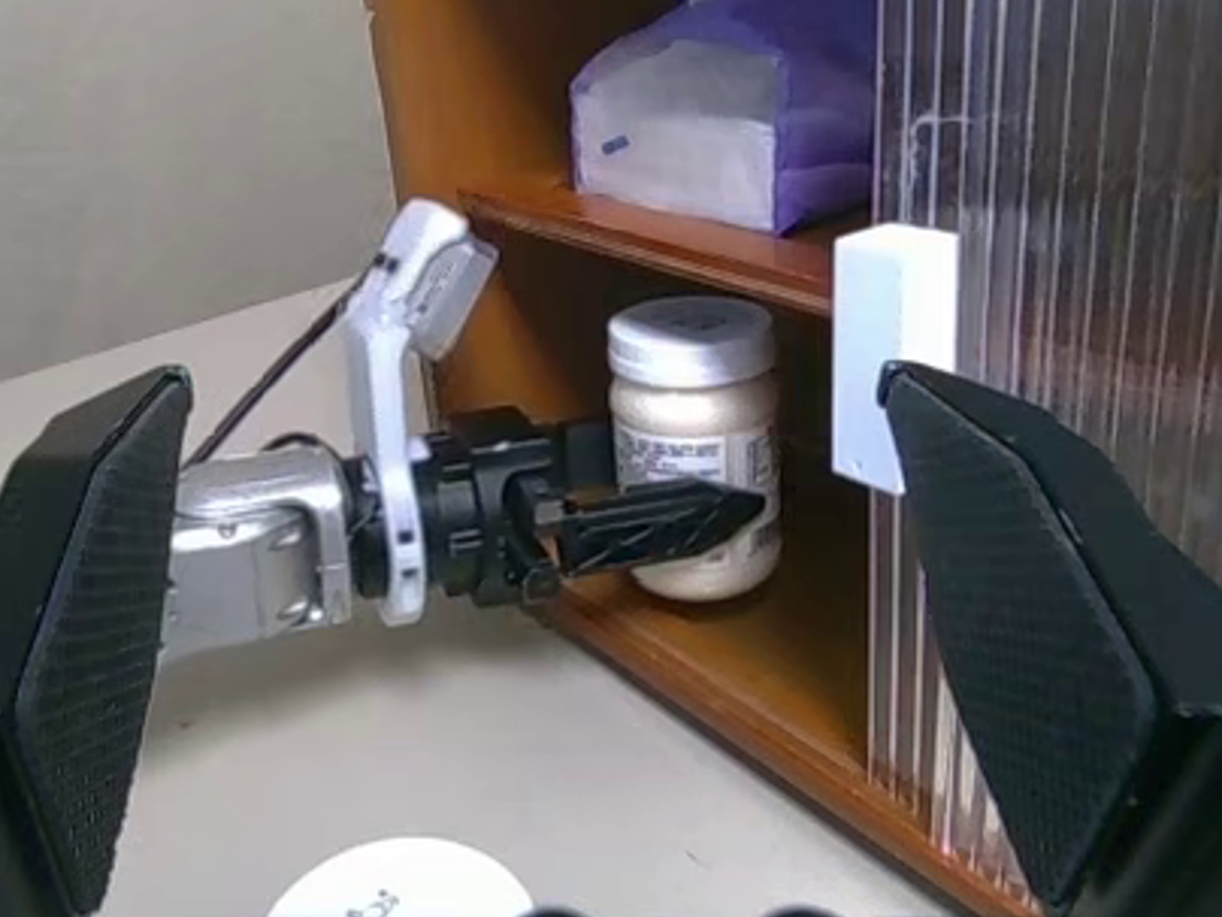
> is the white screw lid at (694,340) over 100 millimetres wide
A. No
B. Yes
A. No
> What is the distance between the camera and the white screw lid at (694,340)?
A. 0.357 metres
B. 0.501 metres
A. 0.357 metres
